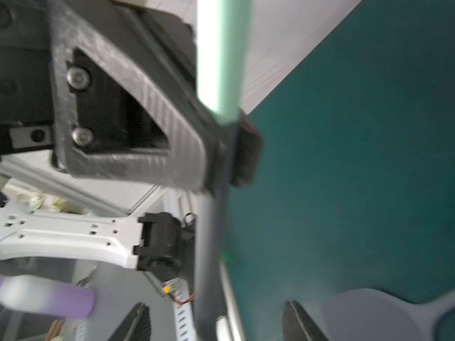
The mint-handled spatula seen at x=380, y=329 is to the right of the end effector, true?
Yep.

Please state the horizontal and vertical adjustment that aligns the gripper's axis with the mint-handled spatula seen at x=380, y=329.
Shift 18 cm to the right and 17 cm down.

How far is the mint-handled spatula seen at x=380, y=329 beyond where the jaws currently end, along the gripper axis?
I'd say 11 cm.

